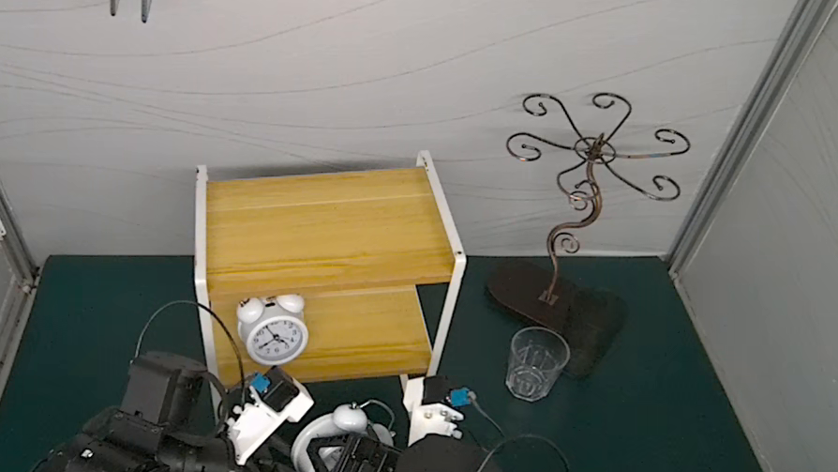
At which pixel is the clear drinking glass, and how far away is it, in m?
(537, 354), 1.062 m
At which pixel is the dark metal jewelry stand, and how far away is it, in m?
(589, 322), 1.006 m
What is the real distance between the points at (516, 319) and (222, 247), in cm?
56.9
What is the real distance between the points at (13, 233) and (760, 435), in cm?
126.1
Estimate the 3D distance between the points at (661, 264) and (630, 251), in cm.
6.3
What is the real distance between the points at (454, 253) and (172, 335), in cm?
32.8
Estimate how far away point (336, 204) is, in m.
0.841
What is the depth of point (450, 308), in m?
0.803
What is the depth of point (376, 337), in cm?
90.9
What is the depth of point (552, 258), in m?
1.105
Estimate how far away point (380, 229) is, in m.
0.821
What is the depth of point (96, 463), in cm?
54.7
